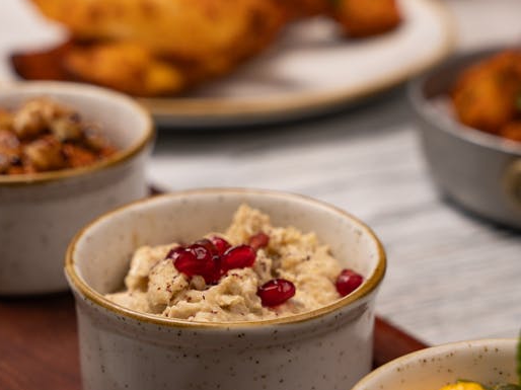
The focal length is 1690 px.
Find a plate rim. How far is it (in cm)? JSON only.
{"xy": [200, 103], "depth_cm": 76.8}
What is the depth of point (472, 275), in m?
0.64
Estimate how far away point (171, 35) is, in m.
0.76
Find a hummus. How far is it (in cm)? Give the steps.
Pixel: (239, 282)
Endpoints: (107, 296), (337, 263)
Apparent size = sqrt((337 - 107)^2 + (296 - 263)^2) = 232 px
Real size: about 7.0 cm
Depth = focal length * real size / apparent size = 1690 * 7.0 / 232 = 51.0 cm
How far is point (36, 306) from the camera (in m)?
0.59
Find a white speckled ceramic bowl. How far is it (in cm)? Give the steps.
Pixel: (218, 357)
Endpoints: (78, 326), (370, 344)
Apparent size = sqrt((370 - 78)^2 + (344 - 326)^2) = 293 px
Real size: about 8.5 cm
Depth = focal length * real size / apparent size = 1690 * 8.5 / 293 = 49.0 cm
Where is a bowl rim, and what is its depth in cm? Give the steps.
Pixel: (241, 324)
Endpoints: (65, 269), (384, 266)
Apparent size = sqrt((384 - 65)^2 + (269 - 266)^2) = 319 px
Real size: about 9.3 cm
Depth = focal length * real size / apparent size = 1690 * 9.3 / 319 = 49.3 cm
